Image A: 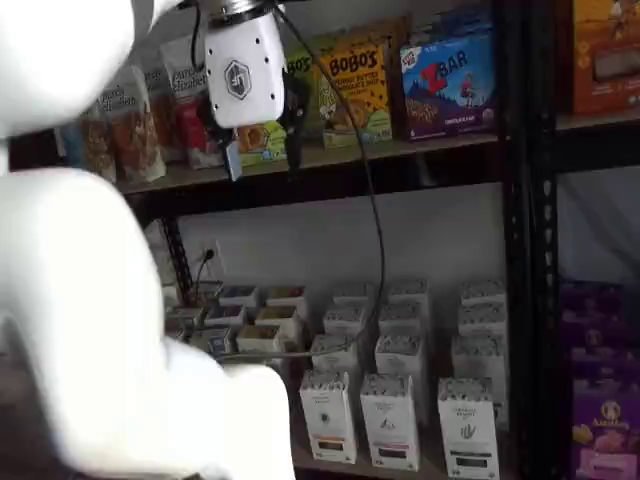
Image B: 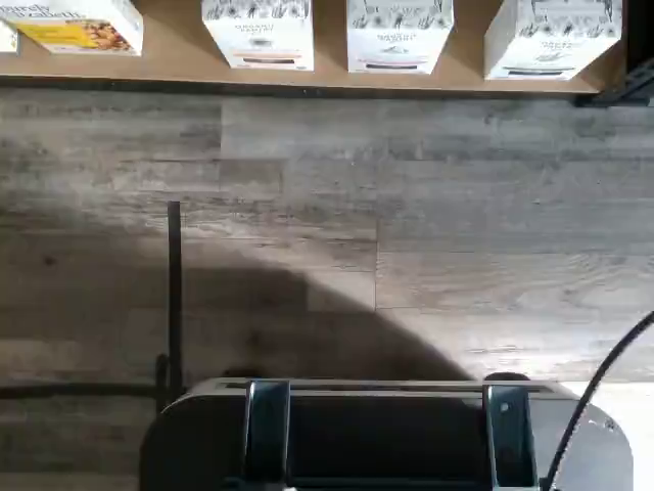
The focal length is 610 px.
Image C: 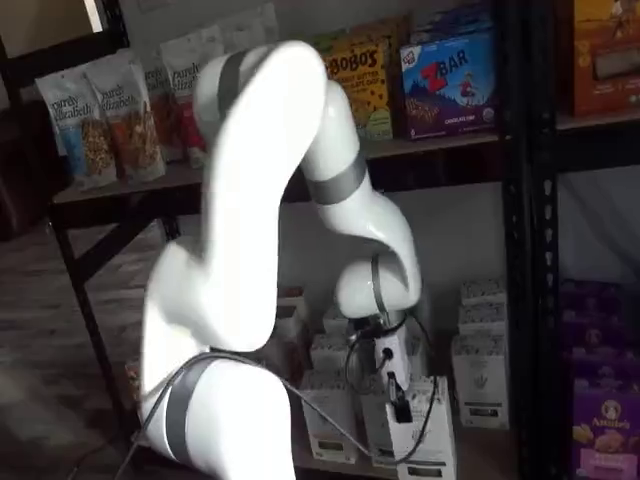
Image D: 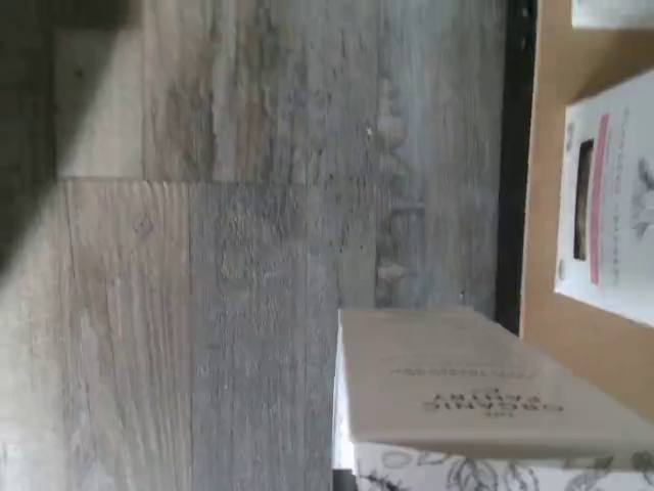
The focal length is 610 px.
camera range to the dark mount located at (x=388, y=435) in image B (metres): 0.561
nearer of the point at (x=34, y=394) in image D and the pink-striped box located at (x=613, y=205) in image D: pink-striped box located at (x=613, y=205) in image D
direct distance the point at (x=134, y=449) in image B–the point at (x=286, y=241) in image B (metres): 0.401
